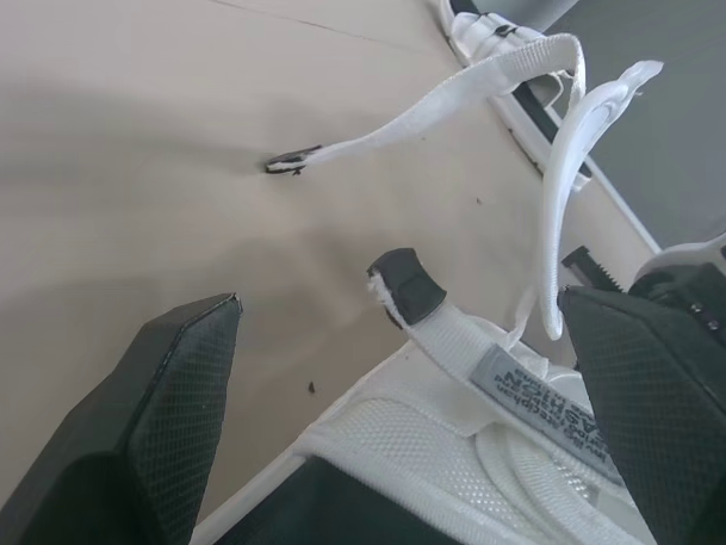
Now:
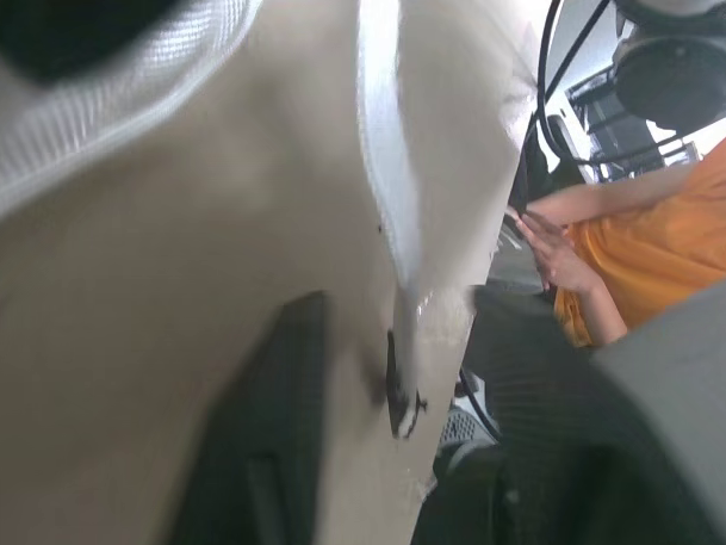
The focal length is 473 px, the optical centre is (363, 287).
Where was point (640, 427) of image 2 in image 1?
on the gripper
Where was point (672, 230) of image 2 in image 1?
out of view
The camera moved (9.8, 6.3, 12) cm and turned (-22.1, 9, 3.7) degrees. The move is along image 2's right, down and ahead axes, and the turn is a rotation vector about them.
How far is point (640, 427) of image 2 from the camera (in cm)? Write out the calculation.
In image 1: it moves with the camera, so can't triangulate
Estimated depth ≈ 6.4 cm
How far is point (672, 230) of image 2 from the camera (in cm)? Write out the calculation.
In image 1: out of view, so can't triangulate
Estimated depth ≈ 87.8 cm
